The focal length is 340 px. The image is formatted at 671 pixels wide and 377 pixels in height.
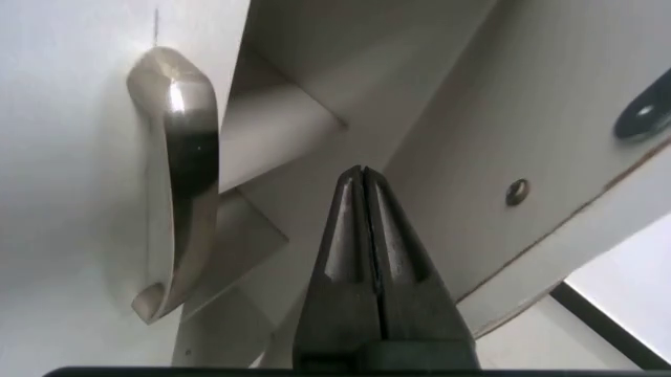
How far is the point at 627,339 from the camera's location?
917mm

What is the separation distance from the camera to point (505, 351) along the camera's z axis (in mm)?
858

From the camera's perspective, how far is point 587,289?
94.7cm

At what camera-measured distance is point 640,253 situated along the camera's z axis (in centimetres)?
84.3

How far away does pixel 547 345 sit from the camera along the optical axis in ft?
2.959

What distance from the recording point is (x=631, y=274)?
871mm

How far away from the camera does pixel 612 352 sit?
3.051 feet
